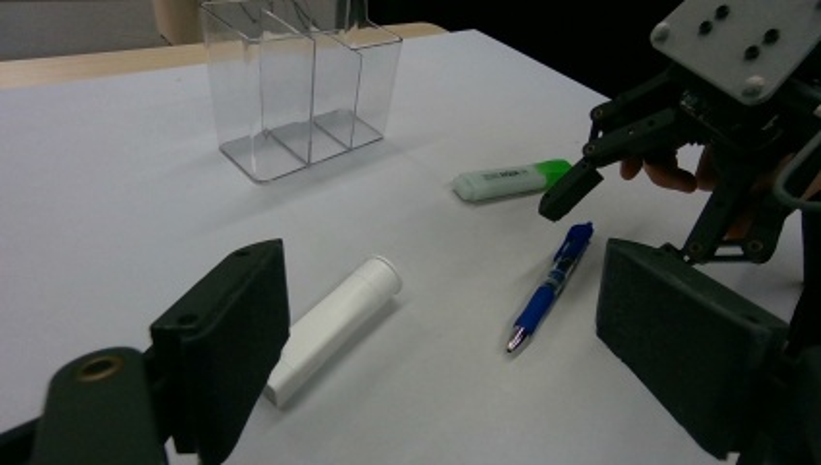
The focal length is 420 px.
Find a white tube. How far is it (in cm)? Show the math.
Pixel: (351, 305)
Endpoints: (310, 312), (341, 344)
Apparent size = sqrt((341 - 310)^2 + (344 - 312)^2) = 45 px
True size ≈ 2.2 cm
Depth = focal length * true size / apparent size = 420 * 2.2 / 45 = 20.5 cm
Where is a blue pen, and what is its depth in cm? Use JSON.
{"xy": [568, 256], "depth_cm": 28.9}
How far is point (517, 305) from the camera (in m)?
0.261
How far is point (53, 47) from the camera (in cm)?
166.9
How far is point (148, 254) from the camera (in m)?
0.235
